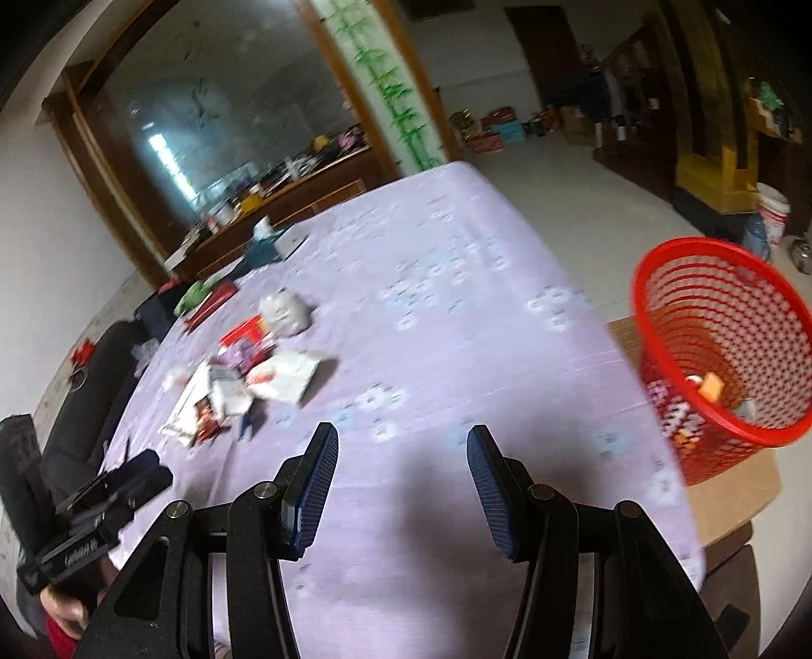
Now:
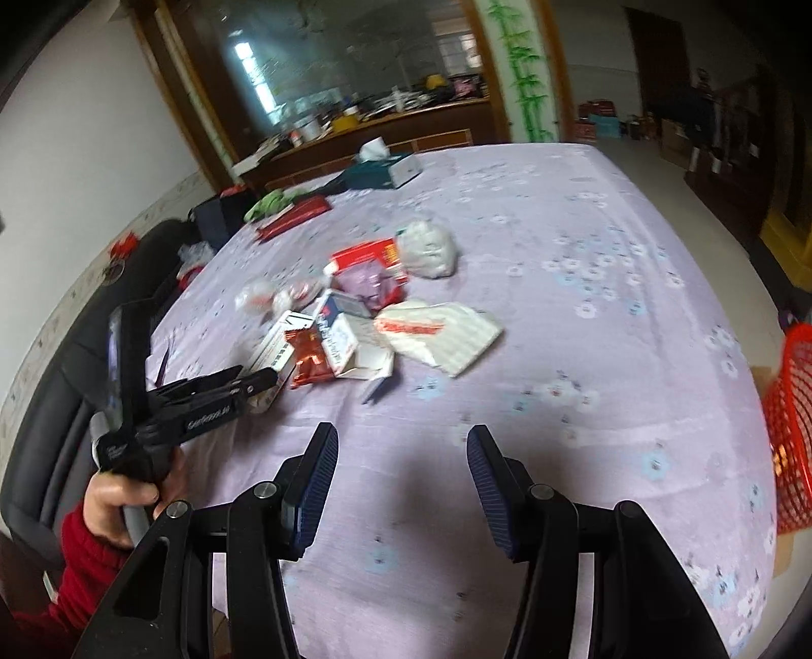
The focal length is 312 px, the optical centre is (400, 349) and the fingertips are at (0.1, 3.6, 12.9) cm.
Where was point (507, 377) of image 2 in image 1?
[337, 396]
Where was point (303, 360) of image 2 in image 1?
[203, 420]
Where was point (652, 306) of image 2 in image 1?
[475, 295]
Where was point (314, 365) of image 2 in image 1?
[210, 421]
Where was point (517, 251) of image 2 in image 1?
[362, 289]
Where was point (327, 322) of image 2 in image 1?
[211, 389]
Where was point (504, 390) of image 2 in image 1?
[334, 407]
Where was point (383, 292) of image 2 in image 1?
[247, 358]
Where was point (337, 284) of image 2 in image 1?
[217, 360]
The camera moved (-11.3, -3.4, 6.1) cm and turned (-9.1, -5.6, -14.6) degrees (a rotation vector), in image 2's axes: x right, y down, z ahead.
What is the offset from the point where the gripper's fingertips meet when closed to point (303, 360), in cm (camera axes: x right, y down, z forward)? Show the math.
In image 1: (203, 420)
Lens distortion: too large to triangulate
Estimated depth ≈ 25.9 cm
Right of the camera ≈ -8.3 cm
Down from the camera ≈ 1.0 cm
From the fingertips = (right, down, depth) − fingertips = (-8.3, 1.0, 25.9) − (0.1, 3.6, 12.9) = (-8.4, -2.6, 13.0) cm
Between the fingers? no
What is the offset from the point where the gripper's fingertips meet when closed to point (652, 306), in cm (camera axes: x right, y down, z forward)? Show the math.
In image 1: (475, 295)
Lens distortion: too large to triangulate
Estimated depth ≈ 21.1 cm
Right of the camera ≈ 22.8 cm
Down from the camera ≈ -3.9 cm
From the fingertips = (right, down, depth) − fingertips = (22.8, -3.9, 21.1) − (0.1, 3.6, 12.9) = (22.7, -7.5, 8.2) cm
Between the fingers? no
